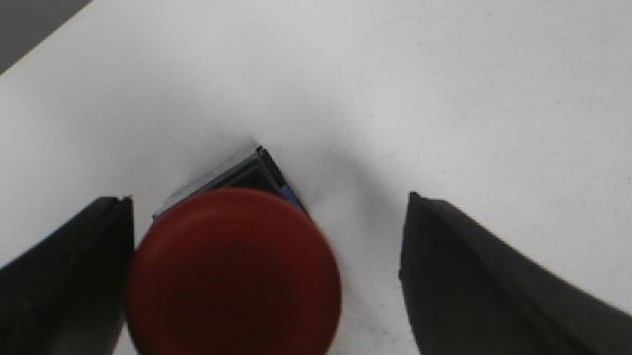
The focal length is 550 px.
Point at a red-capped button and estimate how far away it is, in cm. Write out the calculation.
Location: (232, 285)
Endpoints: (134, 261), (336, 327)
Size in the image = sqrt((336 - 134)^2 + (327 - 261)^2) = 213 px
Actual size ≈ 3.8 cm
Depth = focal length * actual size / size in the image = 550 * 3.8 / 213 = 9.8 cm
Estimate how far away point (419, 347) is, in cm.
11.3
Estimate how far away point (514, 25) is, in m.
0.177
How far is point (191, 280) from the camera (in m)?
0.096
